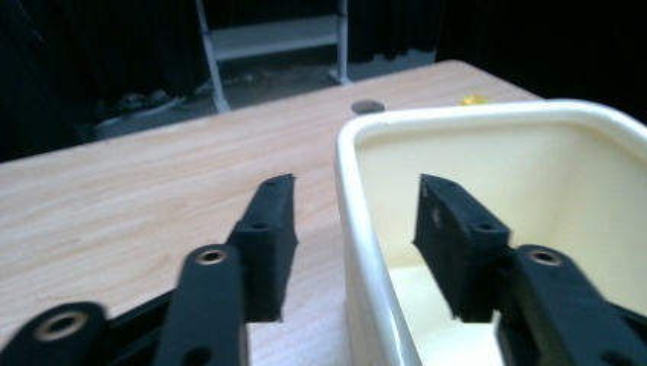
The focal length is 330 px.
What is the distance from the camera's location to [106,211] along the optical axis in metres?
0.334

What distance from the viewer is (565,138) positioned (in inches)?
8.08

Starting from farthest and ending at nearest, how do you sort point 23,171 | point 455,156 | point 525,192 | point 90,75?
1. point 90,75
2. point 23,171
3. point 525,192
4. point 455,156

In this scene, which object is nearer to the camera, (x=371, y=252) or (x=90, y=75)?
(x=371, y=252)

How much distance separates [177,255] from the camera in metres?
0.292

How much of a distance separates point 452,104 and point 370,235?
0.455 metres

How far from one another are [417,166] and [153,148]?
0.347m

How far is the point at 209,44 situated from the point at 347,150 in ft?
5.478

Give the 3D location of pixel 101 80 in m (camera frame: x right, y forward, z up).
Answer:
(-1.177, 1.735, 0.550)

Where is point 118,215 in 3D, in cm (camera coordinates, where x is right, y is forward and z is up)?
(-20.6, 32.9, -3.2)

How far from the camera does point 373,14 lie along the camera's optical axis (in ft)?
6.787

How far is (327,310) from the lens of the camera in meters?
0.252

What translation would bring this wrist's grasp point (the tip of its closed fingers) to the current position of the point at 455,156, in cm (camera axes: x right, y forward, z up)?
(7.2, 9.1, 2.5)

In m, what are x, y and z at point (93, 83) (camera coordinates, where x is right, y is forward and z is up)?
(-1.207, 1.721, 0.530)

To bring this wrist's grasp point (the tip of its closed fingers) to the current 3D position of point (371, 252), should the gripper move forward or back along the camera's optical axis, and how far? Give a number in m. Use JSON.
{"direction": "back", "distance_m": 0.021}

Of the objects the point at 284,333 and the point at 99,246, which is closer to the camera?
the point at 284,333

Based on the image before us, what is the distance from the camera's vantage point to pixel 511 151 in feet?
0.682

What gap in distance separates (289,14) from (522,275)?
2.018 meters

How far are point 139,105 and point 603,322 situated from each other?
2120 mm

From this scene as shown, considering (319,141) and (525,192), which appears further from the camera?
(319,141)

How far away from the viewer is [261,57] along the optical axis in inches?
80.34

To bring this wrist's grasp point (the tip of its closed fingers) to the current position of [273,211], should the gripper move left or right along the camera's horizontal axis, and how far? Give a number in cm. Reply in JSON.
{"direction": "left", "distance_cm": 2.2}

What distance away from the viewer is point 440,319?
0.800 ft

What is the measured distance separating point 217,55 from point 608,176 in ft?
5.822

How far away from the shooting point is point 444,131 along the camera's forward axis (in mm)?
194

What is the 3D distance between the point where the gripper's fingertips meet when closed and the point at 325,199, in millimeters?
231

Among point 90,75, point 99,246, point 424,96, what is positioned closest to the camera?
point 99,246
